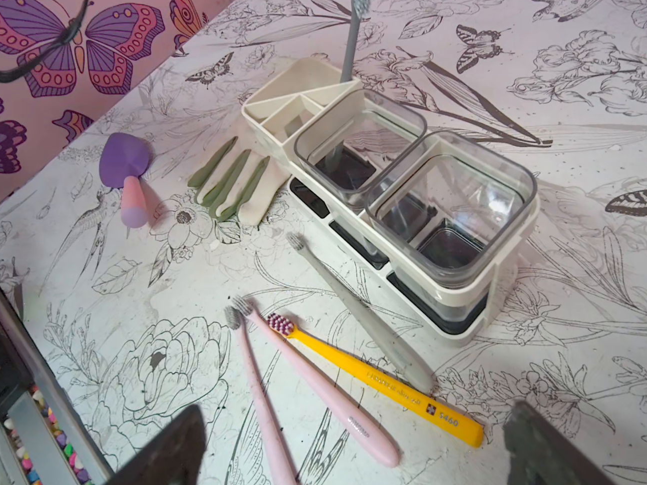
Operator: Measure the yellow toothbrush near (x=382, y=381) to the short pink toothbrush near (x=316, y=385), straight line. Measure in centimeters. A rough figure will do.
Robot: 5 centimeters.
Operator: Measure the white oblong toothbrush holder near (x=460, y=296) to the long pink toothbrush near (x=268, y=437), straight line. Measure in centimeters. A rough figure will do.
Robot: 18 centimeters.
Operator: Measure the spot at pixel (x=26, y=97) to the spot at pixel (x=421, y=5), straight line. Measure in centimeters. A rough figure will do.
Robot: 65 centimeters.
Operator: Measure the spot at pixel (x=155, y=451) to the spot at pixel (x=63, y=198), straight line. Measure in centimeters. A rough figure will do.
Robot: 55 centimeters.
Operator: Measure the spot at pixel (x=603, y=292) to the spot at pixel (x=432, y=137), straight line. Measure in centimeters. A rough figure will do.
Robot: 17 centimeters.
